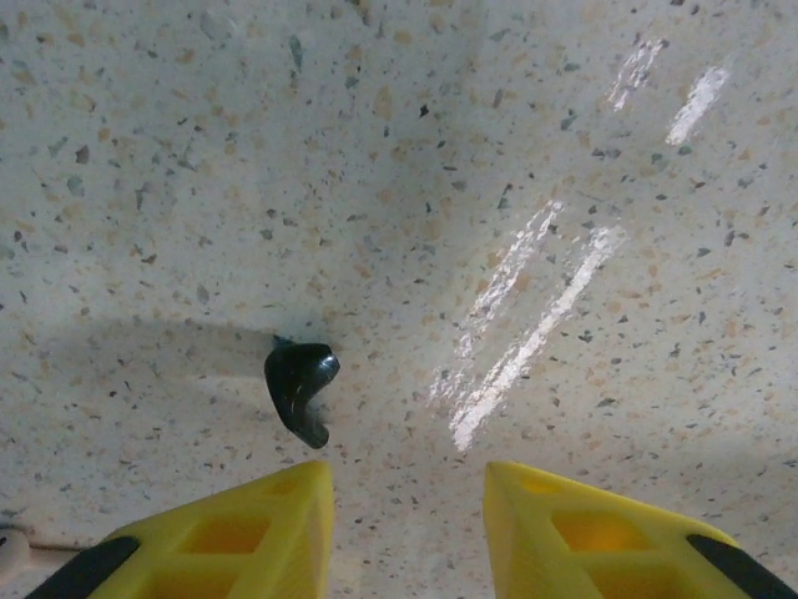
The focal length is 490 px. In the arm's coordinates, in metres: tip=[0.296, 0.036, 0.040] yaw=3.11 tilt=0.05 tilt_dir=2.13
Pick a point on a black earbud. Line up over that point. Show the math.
Black earbud: pixel (301, 388)
Going straight down, the gripper lands at: (403, 383)
Error right in the image ≈ -0.023 m
Error up in the image ≈ 0.006 m
Image right, in the arm's axes = (cos(yaw), sin(yaw)) = (cos(3.11), sin(3.11)) = (-1.000, 0.032)
Image up, in the arm's axes = (-sin(yaw), cos(yaw)) = (-0.032, -1.000)
Move = error right * image right + error up * image up = -0.023 * (-1.000, 0.032) + 0.006 * (-0.032, -1.000) = (0.023, -0.007) m
Goal = tip + move = (0.296, 0.036) + (0.023, -0.007) = (0.319, 0.029) m
Distance to move = sqrt(0.023^2 + (-0.007)^2) = 0.024 m
Already lined up (within 0.02 m)? 0.024 >= 0.02, so no
